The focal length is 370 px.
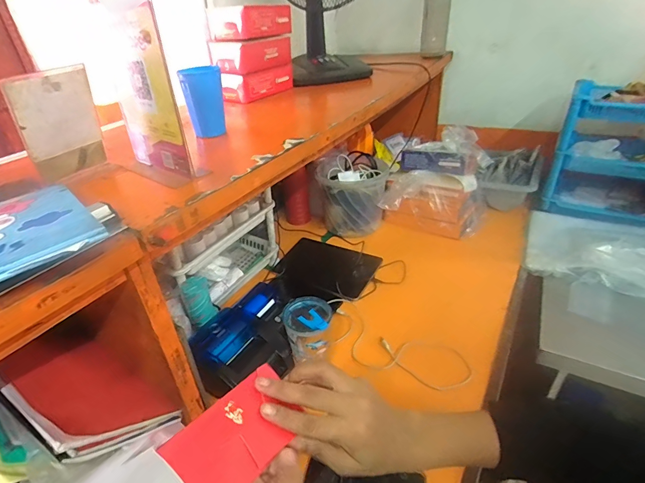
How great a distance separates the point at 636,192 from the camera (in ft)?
3.374

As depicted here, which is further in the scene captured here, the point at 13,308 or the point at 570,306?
the point at 570,306

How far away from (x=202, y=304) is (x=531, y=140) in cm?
129.1

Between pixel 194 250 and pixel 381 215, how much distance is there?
1.828ft

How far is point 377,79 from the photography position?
39.74 inches

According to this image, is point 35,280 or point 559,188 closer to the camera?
point 35,280

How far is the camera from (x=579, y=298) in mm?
828

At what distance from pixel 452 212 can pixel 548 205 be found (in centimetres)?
29.4

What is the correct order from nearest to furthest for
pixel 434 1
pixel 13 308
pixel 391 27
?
pixel 13 308 < pixel 434 1 < pixel 391 27

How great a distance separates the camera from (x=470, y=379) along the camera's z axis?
66.0cm

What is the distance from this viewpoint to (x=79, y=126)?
48.9 centimetres

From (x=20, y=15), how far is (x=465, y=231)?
2.442 metres

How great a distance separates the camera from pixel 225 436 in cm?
25.0

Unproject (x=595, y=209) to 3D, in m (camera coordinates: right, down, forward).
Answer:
(0.748, -0.089, 1.072)

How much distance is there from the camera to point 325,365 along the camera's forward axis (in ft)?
1.012

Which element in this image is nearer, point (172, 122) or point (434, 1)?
point (172, 122)

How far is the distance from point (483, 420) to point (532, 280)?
610 mm

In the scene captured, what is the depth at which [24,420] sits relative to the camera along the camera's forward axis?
412mm

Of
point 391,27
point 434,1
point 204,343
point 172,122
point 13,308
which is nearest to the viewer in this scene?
point 13,308

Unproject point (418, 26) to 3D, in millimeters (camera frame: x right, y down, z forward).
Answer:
(290, -662, 1148)

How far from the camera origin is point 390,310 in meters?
0.871

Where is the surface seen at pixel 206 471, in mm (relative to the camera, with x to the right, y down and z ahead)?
(-74, 147, 227)

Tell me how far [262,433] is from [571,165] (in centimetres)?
109.2
